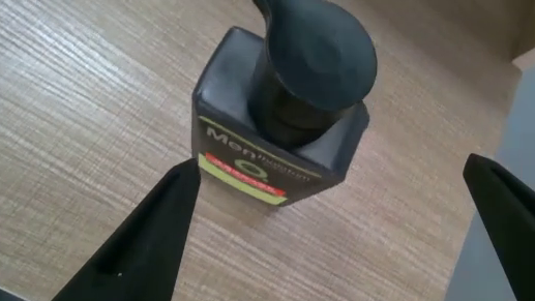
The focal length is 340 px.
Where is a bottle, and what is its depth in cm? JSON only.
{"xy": [280, 117], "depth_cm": 9.9}
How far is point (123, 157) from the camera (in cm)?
19.4
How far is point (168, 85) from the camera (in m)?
0.207
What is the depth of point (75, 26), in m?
0.197
